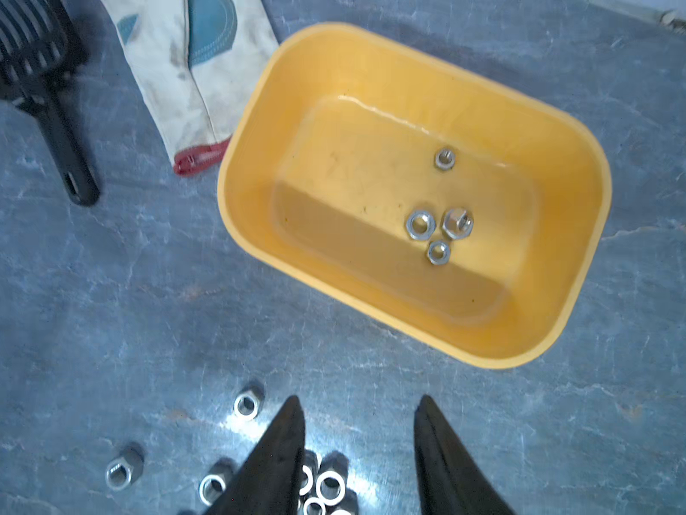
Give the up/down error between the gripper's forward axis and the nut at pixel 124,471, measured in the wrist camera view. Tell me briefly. Move 177 millimetres down.
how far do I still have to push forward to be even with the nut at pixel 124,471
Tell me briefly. The nut at pixel 124,471 is 77 millimetres ahead.
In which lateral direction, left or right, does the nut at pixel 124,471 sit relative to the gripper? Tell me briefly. The answer is left.
